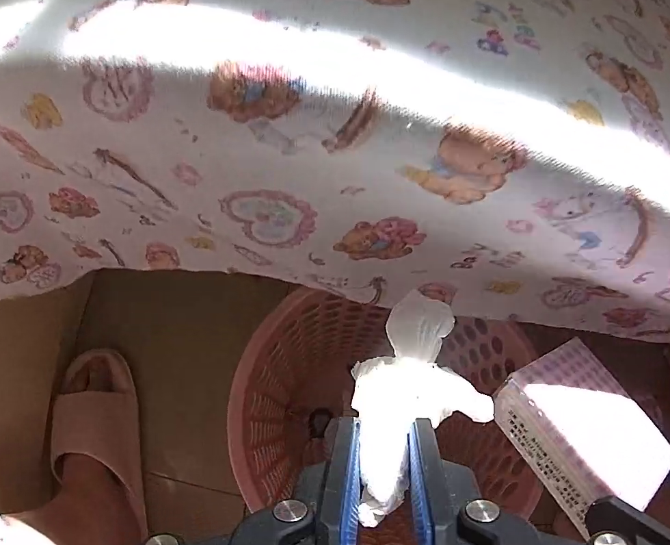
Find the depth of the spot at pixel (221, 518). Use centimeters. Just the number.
41.1
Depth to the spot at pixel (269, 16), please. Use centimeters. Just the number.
10.0
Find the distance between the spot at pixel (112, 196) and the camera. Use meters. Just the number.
0.188
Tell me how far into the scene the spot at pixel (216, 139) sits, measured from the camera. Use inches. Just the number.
4.3
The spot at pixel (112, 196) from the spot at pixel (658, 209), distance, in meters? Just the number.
0.229
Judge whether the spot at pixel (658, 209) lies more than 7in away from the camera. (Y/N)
N
